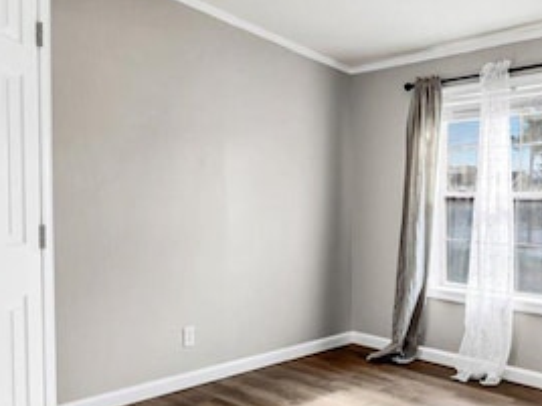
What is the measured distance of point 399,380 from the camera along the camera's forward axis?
12.8 feet

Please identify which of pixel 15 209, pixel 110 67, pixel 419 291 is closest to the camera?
pixel 15 209

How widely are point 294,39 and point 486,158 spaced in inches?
68.5

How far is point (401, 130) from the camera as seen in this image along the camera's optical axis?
14.9 ft

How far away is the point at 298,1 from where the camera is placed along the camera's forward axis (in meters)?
3.58

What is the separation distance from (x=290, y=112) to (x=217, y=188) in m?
0.97

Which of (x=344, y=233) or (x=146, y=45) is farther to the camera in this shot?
(x=344, y=233)

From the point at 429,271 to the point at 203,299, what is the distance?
5.91ft

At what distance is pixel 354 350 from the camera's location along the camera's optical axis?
469cm

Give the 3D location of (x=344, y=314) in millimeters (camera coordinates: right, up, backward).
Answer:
(671, -985, -4911)

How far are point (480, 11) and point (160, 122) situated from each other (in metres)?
2.19

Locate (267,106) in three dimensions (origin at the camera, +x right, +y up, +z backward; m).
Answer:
(-0.01, 0.76, -4.27)

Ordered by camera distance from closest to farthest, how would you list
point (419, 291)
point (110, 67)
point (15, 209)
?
1. point (15, 209)
2. point (110, 67)
3. point (419, 291)

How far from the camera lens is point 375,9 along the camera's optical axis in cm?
357

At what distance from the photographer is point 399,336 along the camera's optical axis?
14.3ft

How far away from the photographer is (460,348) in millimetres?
4078

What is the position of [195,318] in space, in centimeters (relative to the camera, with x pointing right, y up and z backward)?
(-51, -78, -381)

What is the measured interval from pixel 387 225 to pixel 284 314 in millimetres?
1146

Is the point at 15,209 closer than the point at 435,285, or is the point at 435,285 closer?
the point at 15,209

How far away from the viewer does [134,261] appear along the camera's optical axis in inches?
137

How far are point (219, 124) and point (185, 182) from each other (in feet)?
1.70

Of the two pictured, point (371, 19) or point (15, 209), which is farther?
point (371, 19)

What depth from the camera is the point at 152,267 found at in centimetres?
358
